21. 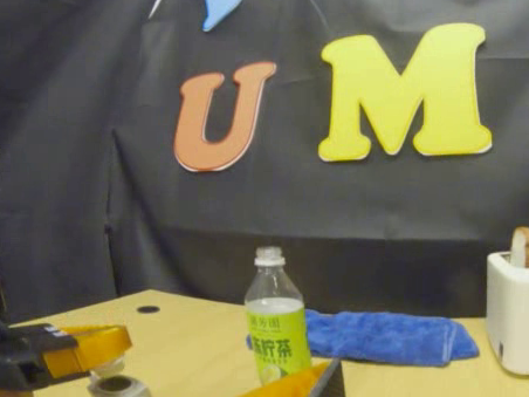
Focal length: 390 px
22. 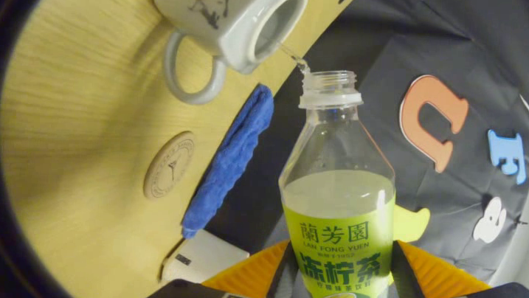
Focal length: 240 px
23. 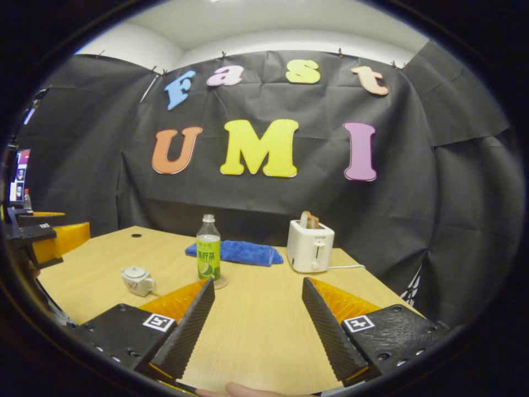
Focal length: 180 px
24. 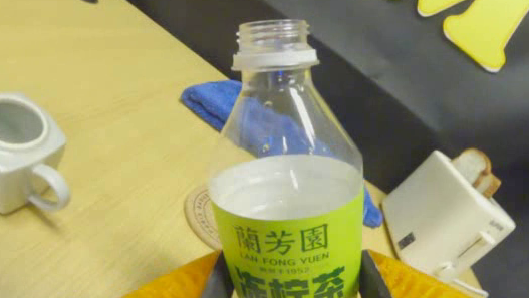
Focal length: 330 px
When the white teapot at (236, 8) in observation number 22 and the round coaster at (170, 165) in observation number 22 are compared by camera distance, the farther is the round coaster.
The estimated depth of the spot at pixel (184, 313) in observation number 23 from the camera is 8.2 cm.
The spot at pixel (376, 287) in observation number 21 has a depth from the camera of 68.9 cm.
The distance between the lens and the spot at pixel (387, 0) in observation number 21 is 73.2 cm.
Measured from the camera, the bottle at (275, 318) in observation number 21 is 35.1 cm away.
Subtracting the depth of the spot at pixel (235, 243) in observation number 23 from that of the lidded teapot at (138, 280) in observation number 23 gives -44.4 cm.
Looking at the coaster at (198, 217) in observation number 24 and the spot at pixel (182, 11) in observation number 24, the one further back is the spot at pixel (182, 11) in observation number 24.
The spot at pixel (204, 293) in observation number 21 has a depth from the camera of 97.4 cm.
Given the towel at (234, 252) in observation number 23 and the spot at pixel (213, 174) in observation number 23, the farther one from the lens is the spot at pixel (213, 174) in observation number 23.
